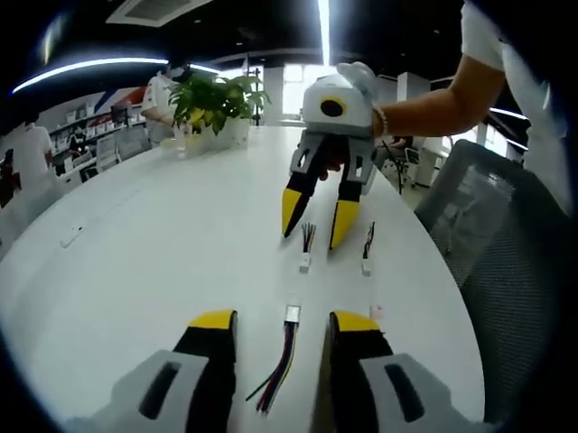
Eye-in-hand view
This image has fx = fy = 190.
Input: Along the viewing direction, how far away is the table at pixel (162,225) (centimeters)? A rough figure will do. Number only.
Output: 23
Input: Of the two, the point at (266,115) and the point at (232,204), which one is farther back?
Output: point at (266,115)
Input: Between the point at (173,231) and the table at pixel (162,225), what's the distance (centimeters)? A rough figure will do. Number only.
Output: 3
